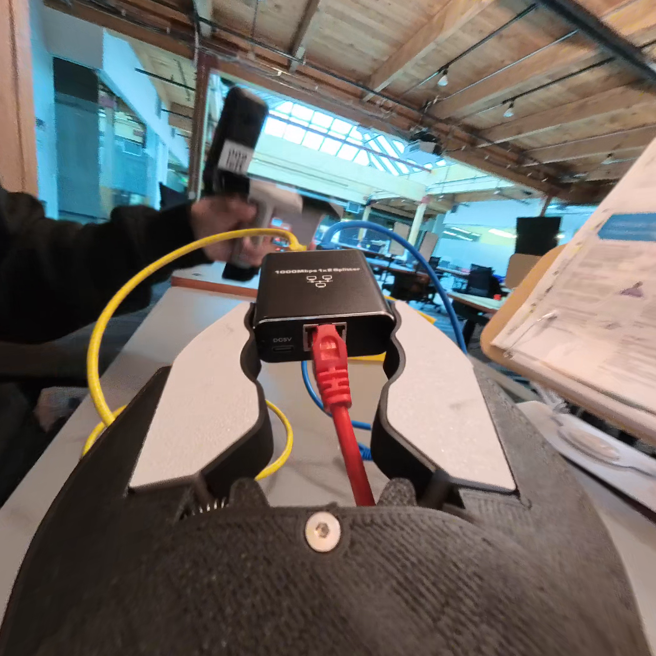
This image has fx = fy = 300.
Q: Say how much deeper the point at x=622, y=76 sits than the point at x=435, y=495.
A: 346.5 centimeters
Q: What's the camera's distance to the black switch near x=318, y=295?
A: 11.5 centimeters
Q: Which is the far one, the point at x=70, y=242 or the point at x=324, y=272?
A: the point at x=70, y=242
Q: Tell me the distance from the viewpoint to the point at x=45, y=277.
A: 31.0 centimeters
Q: distance from camera to the point at x=455, y=22?
A: 293.0 centimeters
